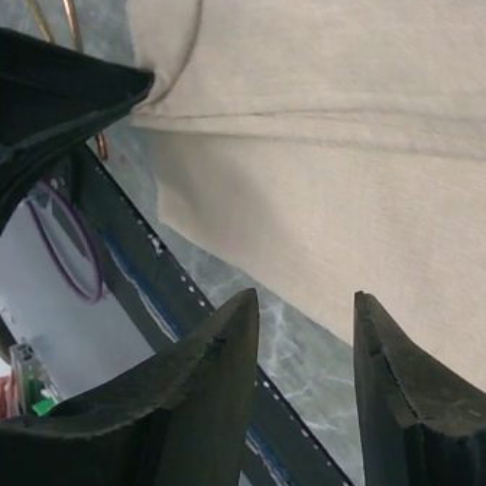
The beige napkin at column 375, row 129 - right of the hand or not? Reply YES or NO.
YES
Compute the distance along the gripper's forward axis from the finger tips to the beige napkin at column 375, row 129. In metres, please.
approx. 0.103m
